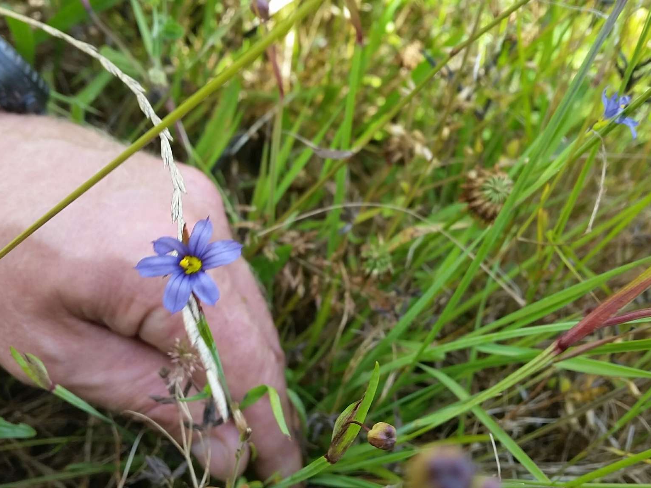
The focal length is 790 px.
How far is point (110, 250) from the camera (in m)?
0.226
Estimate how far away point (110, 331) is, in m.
0.240
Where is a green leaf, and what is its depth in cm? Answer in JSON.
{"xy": [491, 425], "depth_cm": 22.9}
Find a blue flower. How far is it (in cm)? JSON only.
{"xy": [189, 265], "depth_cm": 19.0}
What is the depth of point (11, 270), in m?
0.221
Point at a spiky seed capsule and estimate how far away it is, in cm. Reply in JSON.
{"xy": [486, 192], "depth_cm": 25.2}
